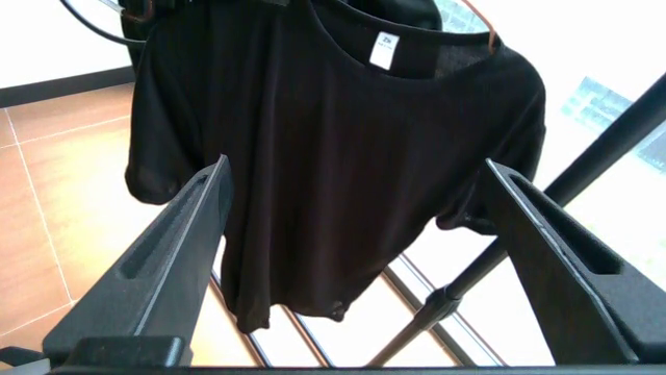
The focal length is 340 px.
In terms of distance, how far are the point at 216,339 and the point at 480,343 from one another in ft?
3.022

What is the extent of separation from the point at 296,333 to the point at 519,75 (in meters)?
1.062

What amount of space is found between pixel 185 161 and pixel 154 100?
0.079 metres

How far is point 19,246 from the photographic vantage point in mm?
1104

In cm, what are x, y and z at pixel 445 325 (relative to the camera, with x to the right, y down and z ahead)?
(43.5, 50.2, 122.4)

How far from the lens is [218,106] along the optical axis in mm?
379

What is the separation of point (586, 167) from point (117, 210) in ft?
4.627

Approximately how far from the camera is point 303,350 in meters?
1.118

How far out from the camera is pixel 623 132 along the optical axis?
268 millimetres

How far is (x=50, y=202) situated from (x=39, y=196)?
0.052 meters

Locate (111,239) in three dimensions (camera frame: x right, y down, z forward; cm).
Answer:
(-76.5, 17.9, 118.9)

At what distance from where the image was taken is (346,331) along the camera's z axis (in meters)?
1.169

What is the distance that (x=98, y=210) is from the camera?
1244 mm

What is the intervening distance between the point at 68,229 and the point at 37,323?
32.3 cm

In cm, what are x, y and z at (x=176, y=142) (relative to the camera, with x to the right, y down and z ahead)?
(-18.0, -5.5, 40.2)

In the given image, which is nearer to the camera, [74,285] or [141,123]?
[141,123]

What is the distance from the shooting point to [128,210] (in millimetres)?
1273

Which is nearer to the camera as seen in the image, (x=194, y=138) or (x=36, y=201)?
(x=194, y=138)

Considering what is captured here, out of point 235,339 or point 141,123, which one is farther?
point 235,339

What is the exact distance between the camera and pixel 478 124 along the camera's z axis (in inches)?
13.71

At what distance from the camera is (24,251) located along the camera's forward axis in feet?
3.603
